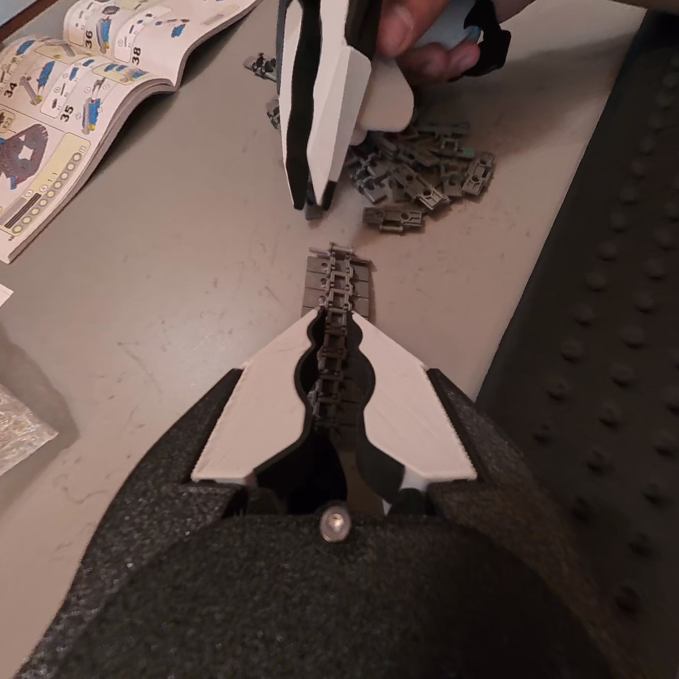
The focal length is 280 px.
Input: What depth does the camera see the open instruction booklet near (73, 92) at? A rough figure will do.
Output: 21 centimetres.
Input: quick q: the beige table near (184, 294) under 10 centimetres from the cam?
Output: No.
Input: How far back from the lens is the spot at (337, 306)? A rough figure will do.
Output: 17 centimetres.
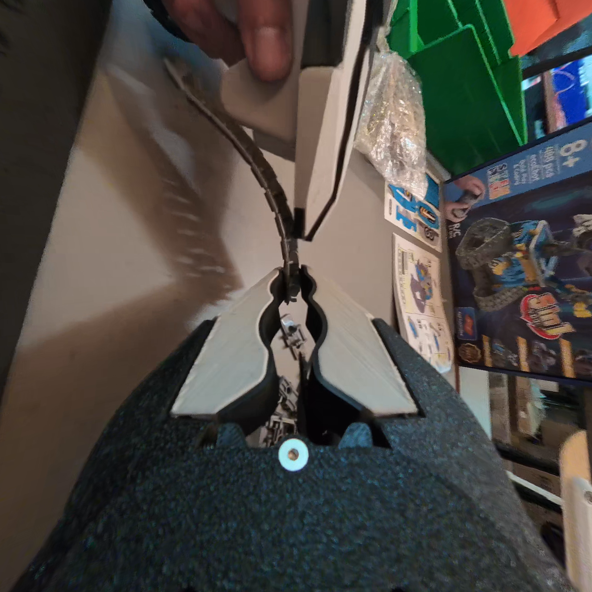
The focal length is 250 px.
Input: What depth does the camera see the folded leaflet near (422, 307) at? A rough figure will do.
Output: 34 centimetres.
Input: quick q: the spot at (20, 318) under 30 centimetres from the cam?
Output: Yes.
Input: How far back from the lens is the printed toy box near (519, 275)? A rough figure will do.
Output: 35 centimetres.
